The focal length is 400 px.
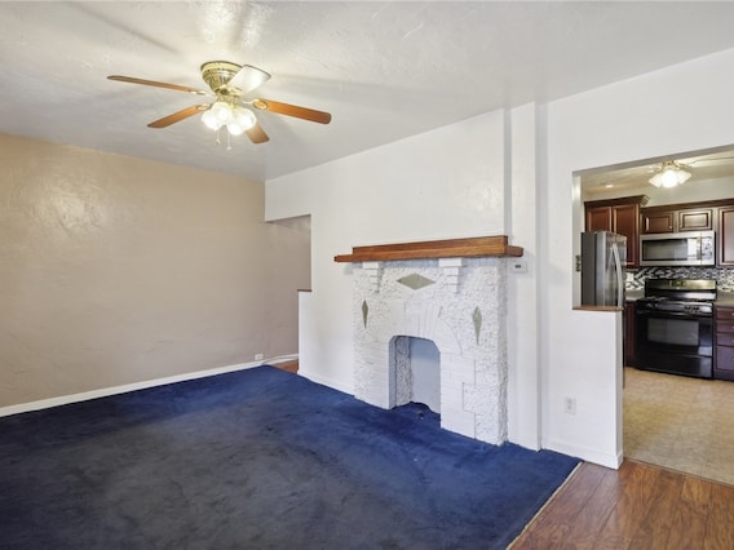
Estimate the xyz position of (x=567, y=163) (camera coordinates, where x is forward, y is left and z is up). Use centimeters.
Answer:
(286, -146, 81)

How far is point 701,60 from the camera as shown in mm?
2329

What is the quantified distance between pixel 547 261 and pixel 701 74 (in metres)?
1.41

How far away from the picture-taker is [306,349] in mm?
4961

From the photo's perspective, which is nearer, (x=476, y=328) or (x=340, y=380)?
(x=476, y=328)

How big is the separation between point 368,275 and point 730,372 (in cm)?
444

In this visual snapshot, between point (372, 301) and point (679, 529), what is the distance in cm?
270

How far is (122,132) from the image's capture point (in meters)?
3.63

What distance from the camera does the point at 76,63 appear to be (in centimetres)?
243

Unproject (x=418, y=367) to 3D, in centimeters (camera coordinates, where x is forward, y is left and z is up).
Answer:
(401, -52, -94)

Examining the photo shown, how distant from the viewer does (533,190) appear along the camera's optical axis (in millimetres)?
2949

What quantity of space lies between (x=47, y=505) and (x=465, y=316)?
2.98 meters

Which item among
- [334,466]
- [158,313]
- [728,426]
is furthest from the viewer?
[158,313]

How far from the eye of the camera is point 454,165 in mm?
3370

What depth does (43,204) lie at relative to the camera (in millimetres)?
3918

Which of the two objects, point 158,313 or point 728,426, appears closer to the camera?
point 728,426

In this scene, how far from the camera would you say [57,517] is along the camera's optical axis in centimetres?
220

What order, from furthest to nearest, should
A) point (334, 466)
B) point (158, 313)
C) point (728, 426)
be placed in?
1. point (158, 313)
2. point (728, 426)
3. point (334, 466)

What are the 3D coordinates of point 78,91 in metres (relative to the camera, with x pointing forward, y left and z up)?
(2.79, 2.02, 1.29)

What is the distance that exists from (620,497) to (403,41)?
115 inches

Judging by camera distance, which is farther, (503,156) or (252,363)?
(252,363)

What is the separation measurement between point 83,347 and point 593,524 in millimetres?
4679

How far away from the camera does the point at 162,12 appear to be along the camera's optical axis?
1.94 m
